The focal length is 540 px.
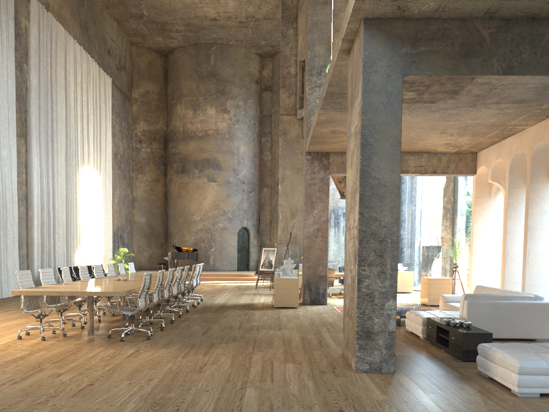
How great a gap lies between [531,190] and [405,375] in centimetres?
663

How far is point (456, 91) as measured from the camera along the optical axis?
669cm

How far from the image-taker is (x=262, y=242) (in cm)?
2897

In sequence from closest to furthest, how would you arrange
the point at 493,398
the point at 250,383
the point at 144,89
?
the point at 493,398, the point at 250,383, the point at 144,89

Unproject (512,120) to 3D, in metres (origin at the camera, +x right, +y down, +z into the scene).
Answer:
(4.48, -1.56, 10.57)

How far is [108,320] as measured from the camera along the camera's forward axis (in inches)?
391

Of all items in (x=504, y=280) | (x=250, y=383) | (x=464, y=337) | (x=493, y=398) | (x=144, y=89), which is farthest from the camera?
(x=144, y=89)

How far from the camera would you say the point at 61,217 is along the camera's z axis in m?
17.7

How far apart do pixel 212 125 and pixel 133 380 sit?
75.4ft

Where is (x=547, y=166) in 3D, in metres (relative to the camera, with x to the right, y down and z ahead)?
(5.36, -0.76, 10.91)

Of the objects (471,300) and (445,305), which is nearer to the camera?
(471,300)

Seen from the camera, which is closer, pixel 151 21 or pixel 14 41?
pixel 14 41

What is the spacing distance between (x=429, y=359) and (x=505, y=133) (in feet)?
21.8

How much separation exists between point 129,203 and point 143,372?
22.0 m

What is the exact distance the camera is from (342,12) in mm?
17315

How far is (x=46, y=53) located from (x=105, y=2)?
24.0ft

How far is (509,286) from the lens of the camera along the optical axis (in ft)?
38.3

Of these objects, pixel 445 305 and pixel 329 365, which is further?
pixel 445 305

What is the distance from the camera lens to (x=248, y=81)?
28545 mm

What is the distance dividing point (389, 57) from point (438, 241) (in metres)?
29.2

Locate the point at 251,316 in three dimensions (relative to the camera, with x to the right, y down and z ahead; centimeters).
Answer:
(-47, 229, 1100)

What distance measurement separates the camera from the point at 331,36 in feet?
46.1

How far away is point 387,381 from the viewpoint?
543 centimetres
